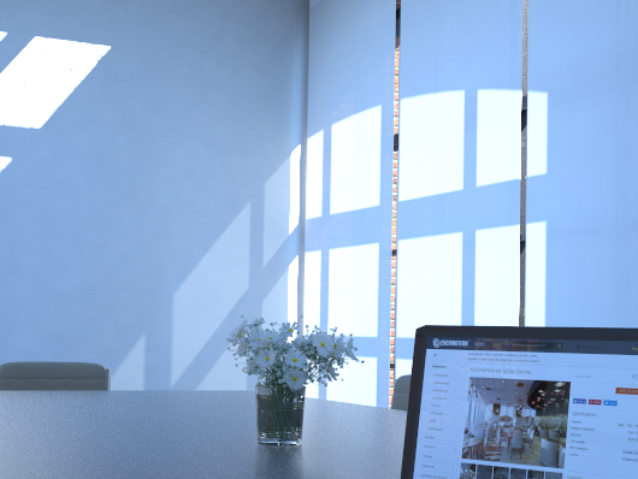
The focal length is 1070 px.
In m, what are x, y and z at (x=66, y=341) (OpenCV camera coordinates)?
(-1.74, 0.70, 7.22)

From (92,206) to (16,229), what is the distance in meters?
0.56

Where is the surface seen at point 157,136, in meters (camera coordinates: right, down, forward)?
(-1.16, -0.74, 7.64)

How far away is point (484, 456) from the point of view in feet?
5.08

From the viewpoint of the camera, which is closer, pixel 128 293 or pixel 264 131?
pixel 128 293

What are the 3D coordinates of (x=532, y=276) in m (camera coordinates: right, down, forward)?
(1.12, 0.20, 5.72)

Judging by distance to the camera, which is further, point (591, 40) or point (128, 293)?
point (128, 293)

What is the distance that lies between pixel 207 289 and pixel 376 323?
1377 millimetres

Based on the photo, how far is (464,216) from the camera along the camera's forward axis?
20.6 feet

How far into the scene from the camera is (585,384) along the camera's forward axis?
1.49 meters

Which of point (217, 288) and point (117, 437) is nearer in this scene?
point (117, 437)

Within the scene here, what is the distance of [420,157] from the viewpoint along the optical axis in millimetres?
6729

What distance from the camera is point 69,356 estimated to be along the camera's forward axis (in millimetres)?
7219

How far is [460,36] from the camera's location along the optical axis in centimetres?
644

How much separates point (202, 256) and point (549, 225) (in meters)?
2.94

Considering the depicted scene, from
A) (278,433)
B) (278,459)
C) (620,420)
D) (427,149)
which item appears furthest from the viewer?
(427,149)

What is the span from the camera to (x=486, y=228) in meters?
6.09

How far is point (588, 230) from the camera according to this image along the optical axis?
538 centimetres

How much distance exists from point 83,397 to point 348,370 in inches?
139

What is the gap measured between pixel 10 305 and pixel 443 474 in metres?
5.93

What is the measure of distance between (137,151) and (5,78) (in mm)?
1040

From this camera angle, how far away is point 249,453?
2.31 meters

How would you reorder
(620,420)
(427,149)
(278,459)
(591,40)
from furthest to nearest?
(427,149) > (591,40) > (278,459) > (620,420)
